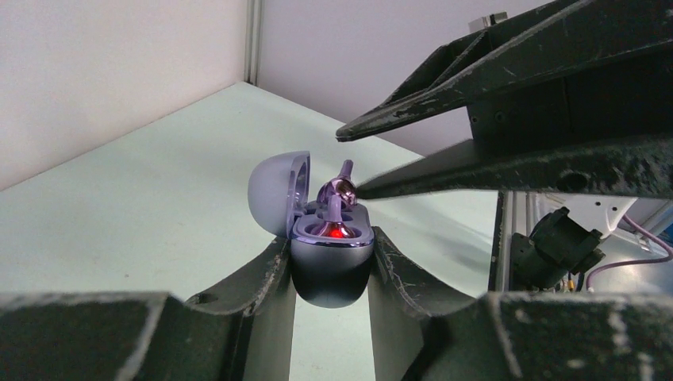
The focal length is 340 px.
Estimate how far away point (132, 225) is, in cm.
49.3
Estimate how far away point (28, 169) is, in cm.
52.1
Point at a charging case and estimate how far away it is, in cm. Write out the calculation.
Position in the image: (330, 266)
Opposite edges: (275, 155), (359, 297)
Size in the image = sqrt((359 - 275)**2 + (297 - 155)**2) = 165 px
Real size ~ 5.5 cm
Depth = focal length * real size / size in the image = 340 * 5.5 / 165 = 11.3 cm
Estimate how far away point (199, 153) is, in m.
0.649
